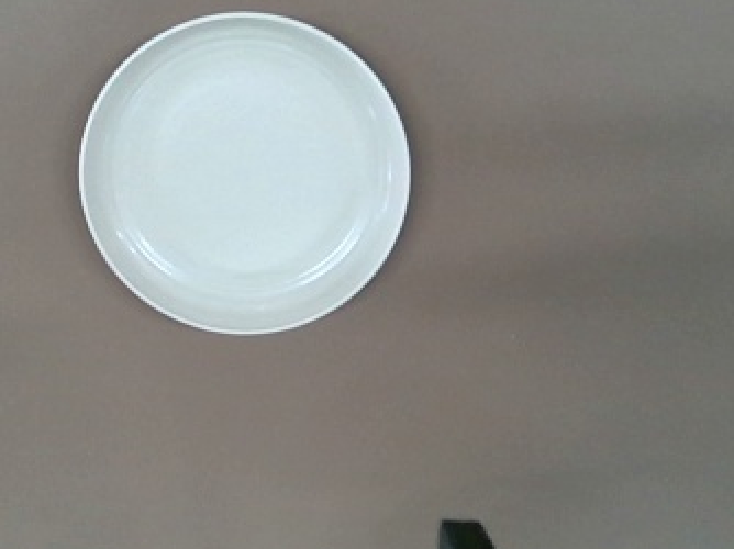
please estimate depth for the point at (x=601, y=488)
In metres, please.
0.632 m
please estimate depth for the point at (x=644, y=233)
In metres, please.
0.568 m
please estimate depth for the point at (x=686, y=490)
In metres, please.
0.638 m
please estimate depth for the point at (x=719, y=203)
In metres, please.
0.566 m
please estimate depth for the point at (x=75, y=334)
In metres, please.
0.553 m
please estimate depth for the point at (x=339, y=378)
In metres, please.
0.582 m
